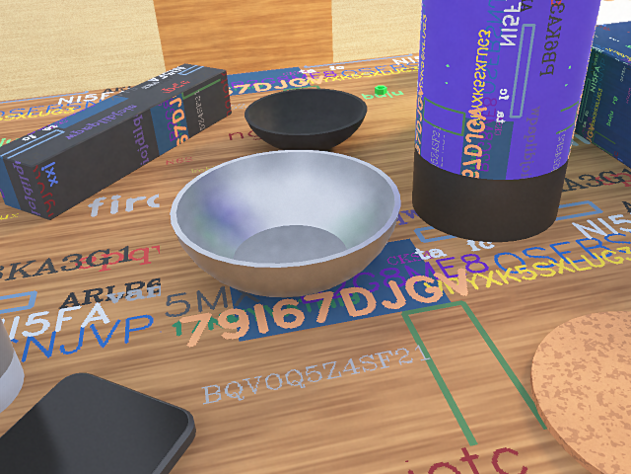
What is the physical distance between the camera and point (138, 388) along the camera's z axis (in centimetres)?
26.5

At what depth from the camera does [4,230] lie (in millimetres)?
379

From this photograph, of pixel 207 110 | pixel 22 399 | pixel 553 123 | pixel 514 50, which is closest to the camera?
pixel 22 399

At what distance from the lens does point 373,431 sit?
0.241 metres

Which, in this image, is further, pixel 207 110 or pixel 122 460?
pixel 207 110

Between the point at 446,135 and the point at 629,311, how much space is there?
0.407 feet

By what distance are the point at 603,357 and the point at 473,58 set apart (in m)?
0.149

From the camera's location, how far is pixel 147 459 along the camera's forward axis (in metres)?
0.224

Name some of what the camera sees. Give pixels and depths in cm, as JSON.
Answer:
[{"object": "box", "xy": [109, 139], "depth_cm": 41.2}]

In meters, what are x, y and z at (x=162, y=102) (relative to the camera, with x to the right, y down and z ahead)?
(-0.112, -0.098, 0.446)

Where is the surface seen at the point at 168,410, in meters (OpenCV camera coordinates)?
(-0.059, 0.069, 0.243)

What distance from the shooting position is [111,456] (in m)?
0.226

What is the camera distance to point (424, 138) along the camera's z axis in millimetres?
342

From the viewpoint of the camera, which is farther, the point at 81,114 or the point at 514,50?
the point at 81,114

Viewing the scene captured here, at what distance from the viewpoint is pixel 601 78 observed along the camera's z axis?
42.1cm

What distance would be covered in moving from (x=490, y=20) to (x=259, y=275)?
158mm

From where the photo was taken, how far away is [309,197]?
1.199ft

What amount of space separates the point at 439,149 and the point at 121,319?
18.8 centimetres
